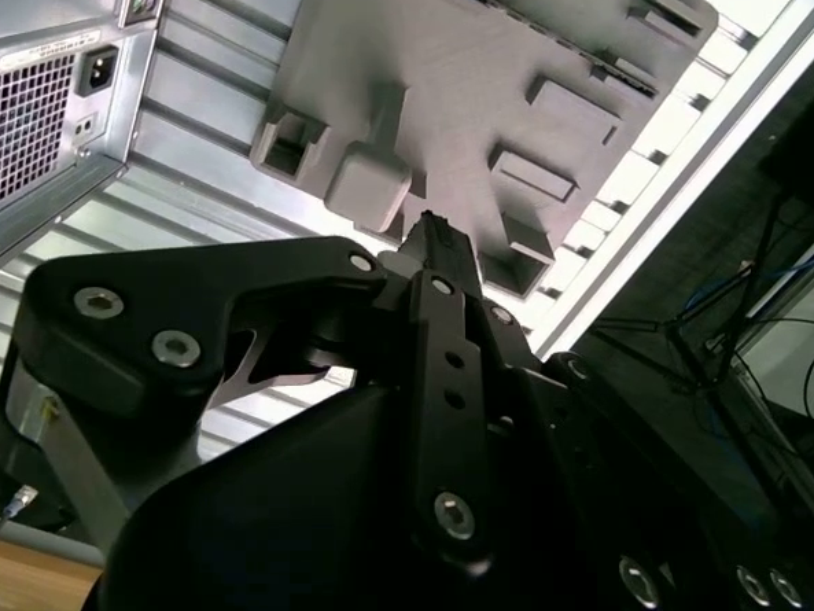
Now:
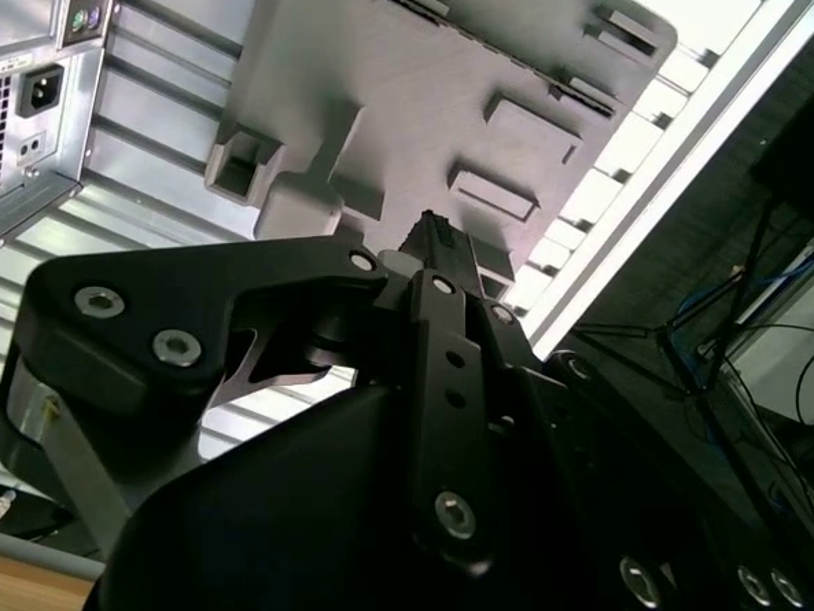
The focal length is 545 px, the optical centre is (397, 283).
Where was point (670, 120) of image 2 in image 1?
[708, 102]
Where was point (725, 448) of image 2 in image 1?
[737, 439]
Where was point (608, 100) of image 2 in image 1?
[651, 81]
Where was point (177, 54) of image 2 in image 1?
[227, 36]
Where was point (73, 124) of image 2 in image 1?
[122, 106]
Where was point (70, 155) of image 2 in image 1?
[118, 137]
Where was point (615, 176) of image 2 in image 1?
[652, 158]
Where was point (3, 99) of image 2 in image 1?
[65, 77]
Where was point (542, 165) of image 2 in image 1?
[583, 146]
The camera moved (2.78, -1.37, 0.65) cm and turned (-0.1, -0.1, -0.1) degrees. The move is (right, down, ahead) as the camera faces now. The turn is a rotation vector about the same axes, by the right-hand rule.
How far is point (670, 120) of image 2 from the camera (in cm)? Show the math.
Match in image 1: (708, 102)
Lens distortion: small
Corrected for the turn = (708, 102) rotated by (0.1, 0.1, 0.1) degrees = (710, 101)
Disparity in x = 710 - 670 = 40 px
Pixels from centre = 710 - 397 = 313 px
Depth = (focal length * move right - pixels from centre * move ahead) / disparity = (545 * 2.78 - 313 * 0.65) / 40 = (1515.1 - 203.45) / 40 = 1311.65 / 40 = 32.8 cm
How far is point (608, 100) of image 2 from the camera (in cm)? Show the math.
Match in image 1: (651, 81)
Lens distortion: small
Corrected for the turn = (651, 81) rotated by (0.1, 0.1, 0.1) degrees = (653, 80)
Disparity in x = 653 - 608 = 45 px
Pixels from centre = 653 - 397 = 256 px
Depth = (focal length * move right - pixels from centre * move ahead) / disparity = (545 * 2.78 - 256 * 0.65) / 45 = (1515.1 - 166.4) / 45 = 1348.7 / 45 = 30.0 cm
